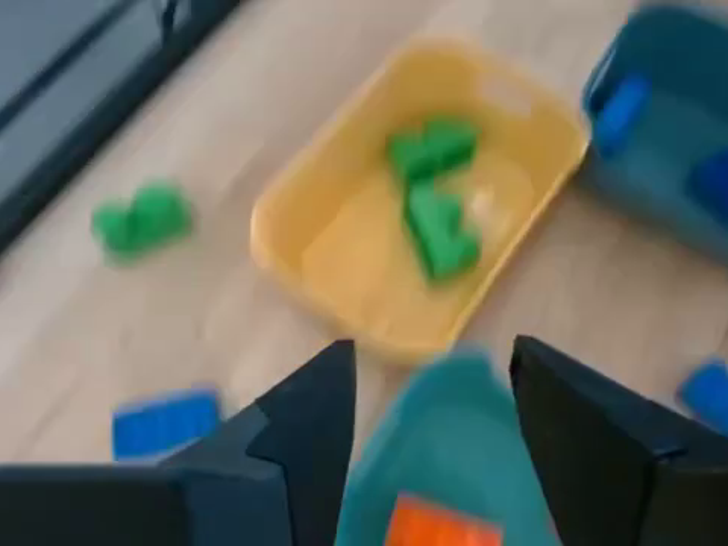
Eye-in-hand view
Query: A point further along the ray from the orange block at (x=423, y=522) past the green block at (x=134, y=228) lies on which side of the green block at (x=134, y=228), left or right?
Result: left
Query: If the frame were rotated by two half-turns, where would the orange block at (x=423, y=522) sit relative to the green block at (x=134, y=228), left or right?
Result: right
